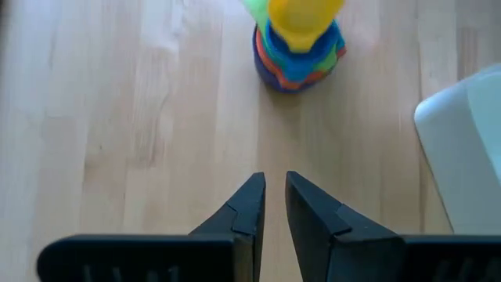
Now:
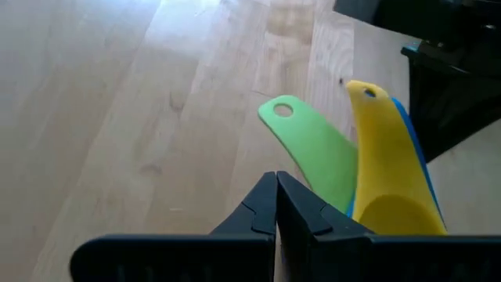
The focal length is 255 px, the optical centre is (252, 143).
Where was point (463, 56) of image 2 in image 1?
out of view
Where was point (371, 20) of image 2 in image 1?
moved
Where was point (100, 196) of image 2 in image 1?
[153, 53]
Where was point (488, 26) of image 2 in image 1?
moved
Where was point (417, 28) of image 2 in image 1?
moved
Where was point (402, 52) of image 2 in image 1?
moved
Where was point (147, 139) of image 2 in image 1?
[169, 19]
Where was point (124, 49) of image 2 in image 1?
out of view
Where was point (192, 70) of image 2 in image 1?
out of view
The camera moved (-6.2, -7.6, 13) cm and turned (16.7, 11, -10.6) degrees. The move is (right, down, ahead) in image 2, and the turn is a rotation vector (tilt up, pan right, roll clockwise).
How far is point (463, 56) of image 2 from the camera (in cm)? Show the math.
In image 1: out of view, so can't triangulate
Depth ≈ 12.6 cm
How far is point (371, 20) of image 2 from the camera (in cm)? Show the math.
In image 1: it moved, so can't triangulate
Depth ≈ 10.5 cm
